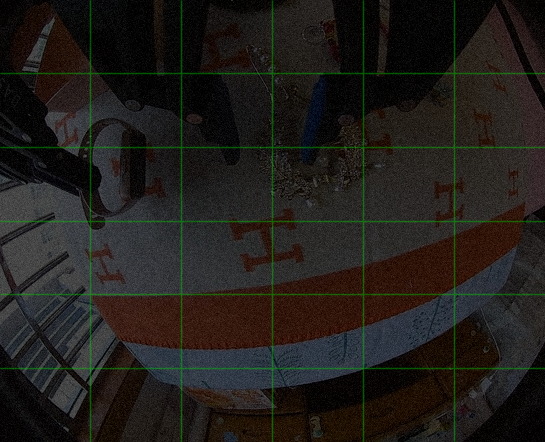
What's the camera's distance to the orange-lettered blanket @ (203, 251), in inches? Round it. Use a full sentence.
From where the picture was taken, the orange-lettered blanket @ (203, 251) is about 6in away.
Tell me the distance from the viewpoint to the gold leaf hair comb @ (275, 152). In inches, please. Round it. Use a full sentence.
In camera coordinates, the gold leaf hair comb @ (275, 152) has a depth of 5in.
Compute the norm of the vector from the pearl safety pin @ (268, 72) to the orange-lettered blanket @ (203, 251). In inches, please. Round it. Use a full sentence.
The segment joining the pearl safety pin @ (268, 72) and the orange-lettered blanket @ (203, 251) has a length of 5in.
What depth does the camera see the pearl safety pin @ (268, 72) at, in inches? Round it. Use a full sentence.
Seen from the camera, the pearl safety pin @ (268, 72) lies at a depth of 5in.
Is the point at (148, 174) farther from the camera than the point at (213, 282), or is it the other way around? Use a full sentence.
Between the point at (148, 174) and the point at (213, 282), the more distant from the lens is the point at (213, 282).
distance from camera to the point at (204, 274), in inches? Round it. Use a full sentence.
Measured from the camera, the point at (204, 274) is 6in away.
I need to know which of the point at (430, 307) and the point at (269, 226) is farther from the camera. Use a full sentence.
As for the point at (430, 307) and the point at (269, 226), the farther away is the point at (430, 307).
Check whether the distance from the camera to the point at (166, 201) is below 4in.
no
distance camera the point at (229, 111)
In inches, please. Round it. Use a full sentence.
The point at (229, 111) appears at a camera distance of 4in.
